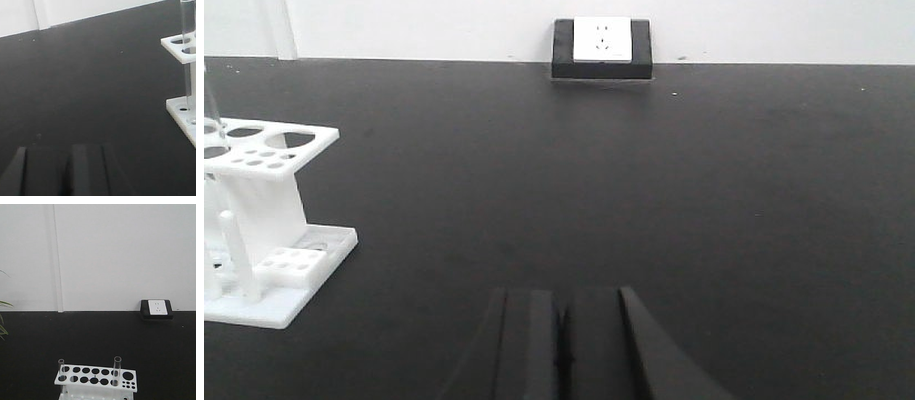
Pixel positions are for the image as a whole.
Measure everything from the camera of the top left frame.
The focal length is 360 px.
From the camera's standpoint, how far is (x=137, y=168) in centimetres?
38.2

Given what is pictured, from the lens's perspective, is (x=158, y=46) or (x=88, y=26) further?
(x=88, y=26)

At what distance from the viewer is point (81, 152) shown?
0.351ft

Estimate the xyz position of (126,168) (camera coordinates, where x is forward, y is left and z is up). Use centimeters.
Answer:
(38.3, -3.0, -7.3)

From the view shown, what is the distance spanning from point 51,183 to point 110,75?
49.9cm

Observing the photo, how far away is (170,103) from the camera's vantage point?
475 mm

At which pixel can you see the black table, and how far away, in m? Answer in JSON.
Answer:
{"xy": [56, 83], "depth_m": 0.590}

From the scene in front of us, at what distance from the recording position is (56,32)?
0.842 meters

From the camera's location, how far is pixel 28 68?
0.665 meters

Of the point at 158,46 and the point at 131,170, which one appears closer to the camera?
the point at 131,170

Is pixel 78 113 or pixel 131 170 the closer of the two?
pixel 131 170

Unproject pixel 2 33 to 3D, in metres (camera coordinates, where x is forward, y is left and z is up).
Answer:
(0.869, 0.237, 0.162)

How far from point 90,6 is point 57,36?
14.9 centimetres

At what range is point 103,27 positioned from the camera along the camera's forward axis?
2.709 feet

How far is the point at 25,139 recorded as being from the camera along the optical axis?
45.3 centimetres

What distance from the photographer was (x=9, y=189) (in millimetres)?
91

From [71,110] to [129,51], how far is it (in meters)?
0.223

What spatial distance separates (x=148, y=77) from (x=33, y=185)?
1.578 ft
